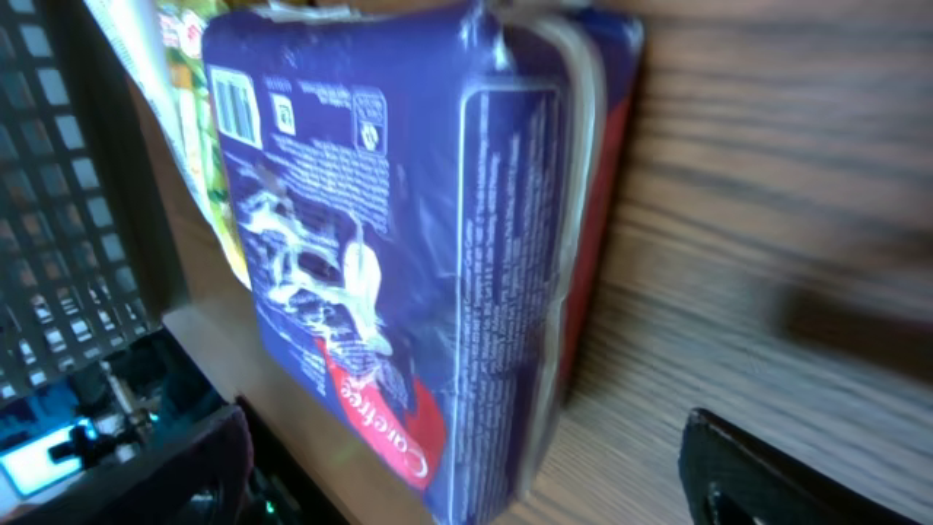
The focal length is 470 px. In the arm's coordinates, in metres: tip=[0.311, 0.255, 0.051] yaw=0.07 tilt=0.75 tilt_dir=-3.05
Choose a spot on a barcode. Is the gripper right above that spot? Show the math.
Barcode: at (235, 95)
Spot straight below the gripper: (508, 395)
Error right in the image ≈ -0.091 m
Error up in the image ≈ 0.058 m
Image right, in the arm's axes = (cos(yaw), sin(yaw)) = (cos(0.07), sin(0.07)) = (0.998, 0.070)
Image up, in the arm's axes = (-sin(yaw), cos(yaw)) = (-0.070, 0.998)
Move = error right * image right + error up * image up = -0.091 * (0.998, 0.070) + 0.058 * (-0.070, 0.998) = (-0.095, 0.052) m
New position = tip + move = (0.311, 0.255) + (-0.095, 0.052) = (0.216, 0.307) m
Length of the move = sqrt((-0.095)^2 + 0.052^2) = 0.108 m
Lined up (within 0.02 m)? 0.108 >= 0.02, so no
